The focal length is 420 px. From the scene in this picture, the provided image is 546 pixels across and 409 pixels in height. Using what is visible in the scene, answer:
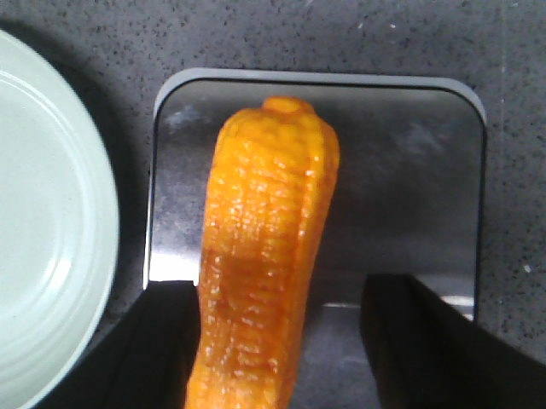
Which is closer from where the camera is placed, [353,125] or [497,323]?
[353,125]

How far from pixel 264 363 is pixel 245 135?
0.075 m

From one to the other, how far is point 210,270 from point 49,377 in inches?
4.43

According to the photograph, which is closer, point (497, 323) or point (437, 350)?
point (437, 350)

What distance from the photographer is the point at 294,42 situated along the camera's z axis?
210 mm

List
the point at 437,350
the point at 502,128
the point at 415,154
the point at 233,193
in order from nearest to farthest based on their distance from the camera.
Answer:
1. the point at 437,350
2. the point at 233,193
3. the point at 415,154
4. the point at 502,128

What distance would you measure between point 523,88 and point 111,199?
0.201 meters

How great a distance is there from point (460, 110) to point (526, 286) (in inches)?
3.88

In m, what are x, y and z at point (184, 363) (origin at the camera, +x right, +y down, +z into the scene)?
(-0.019, 0.037, 0.092)

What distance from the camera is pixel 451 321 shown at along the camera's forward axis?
3.35 inches

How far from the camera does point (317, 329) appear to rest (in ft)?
0.577

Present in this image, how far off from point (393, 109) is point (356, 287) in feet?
0.246

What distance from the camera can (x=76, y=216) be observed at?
206mm

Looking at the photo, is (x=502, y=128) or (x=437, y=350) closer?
(x=437, y=350)

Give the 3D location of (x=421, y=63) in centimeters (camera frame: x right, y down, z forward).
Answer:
(7.4, -6.4, 20.7)

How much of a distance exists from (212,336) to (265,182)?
0.054m

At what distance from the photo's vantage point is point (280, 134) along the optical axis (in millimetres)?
135

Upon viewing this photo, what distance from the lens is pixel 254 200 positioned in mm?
136

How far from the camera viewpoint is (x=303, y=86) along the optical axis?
174mm

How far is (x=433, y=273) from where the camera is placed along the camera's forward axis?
17.3 cm

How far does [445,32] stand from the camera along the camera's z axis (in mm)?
207

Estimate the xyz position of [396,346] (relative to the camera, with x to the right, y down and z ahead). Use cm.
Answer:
(2.6, 3.1, 8.6)

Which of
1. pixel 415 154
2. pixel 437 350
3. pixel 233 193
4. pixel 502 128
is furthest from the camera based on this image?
pixel 502 128
